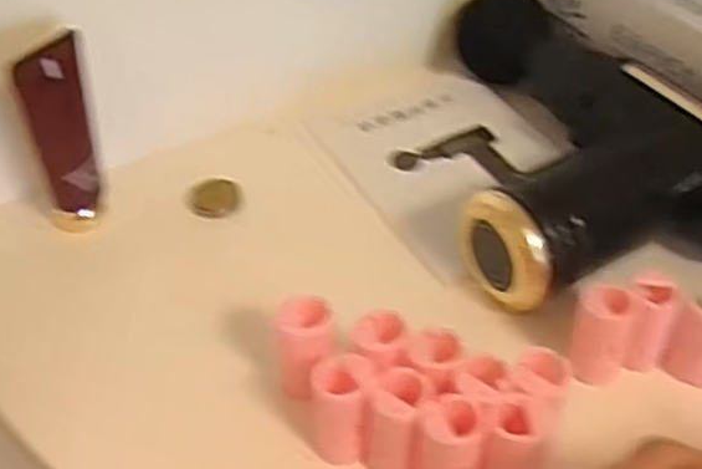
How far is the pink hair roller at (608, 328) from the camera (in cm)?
30.5
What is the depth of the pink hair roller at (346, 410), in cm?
27.8
